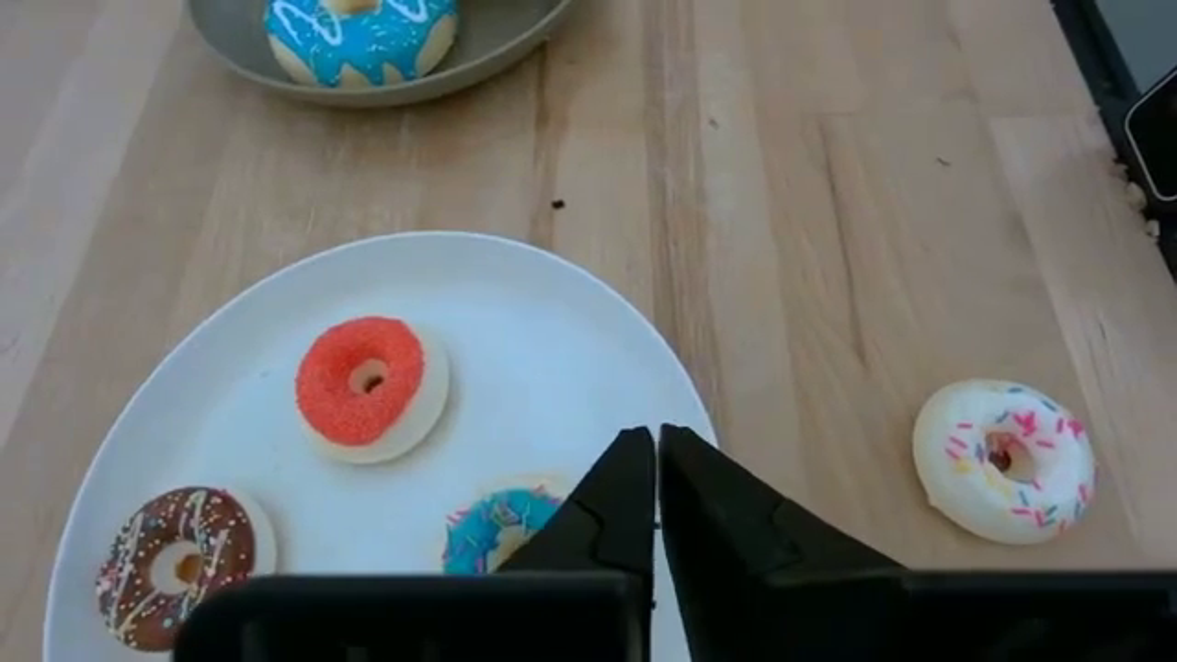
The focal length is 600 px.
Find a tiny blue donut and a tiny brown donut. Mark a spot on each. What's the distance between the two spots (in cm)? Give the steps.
Tiny blue donut: pixel (491, 526), depth ≈ 17.2 cm
Tiny brown donut: pixel (175, 550), depth ≈ 17.7 cm
Offset in the image plane ≈ 9.7 cm
Depth offset = 17.7 − 17.2 = 0.5 cm
Straight-line distance = √(offset in the image plane² + depth offset²) = √(9.7² + 0.5²) = 9.7 cm
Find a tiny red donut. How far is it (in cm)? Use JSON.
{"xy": [370, 383], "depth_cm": 20.2}
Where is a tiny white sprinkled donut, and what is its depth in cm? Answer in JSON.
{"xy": [1003, 456], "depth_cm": 18.3}
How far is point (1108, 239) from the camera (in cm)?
22.8
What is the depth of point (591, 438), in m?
0.201
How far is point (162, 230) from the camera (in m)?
0.253
